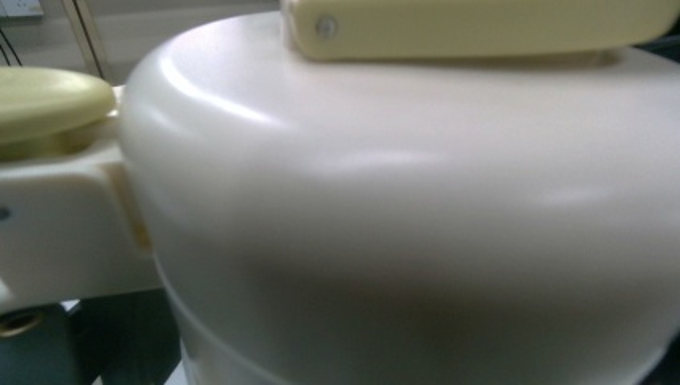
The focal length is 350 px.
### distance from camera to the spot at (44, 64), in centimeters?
around 110.2 cm

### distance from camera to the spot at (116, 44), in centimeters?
around 121.5 cm

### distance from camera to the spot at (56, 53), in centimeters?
around 111.1 cm

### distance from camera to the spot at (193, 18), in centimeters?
around 134.2 cm

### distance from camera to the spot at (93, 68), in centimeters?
around 119.6 cm

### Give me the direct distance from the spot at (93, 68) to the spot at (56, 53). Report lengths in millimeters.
around 104 mm

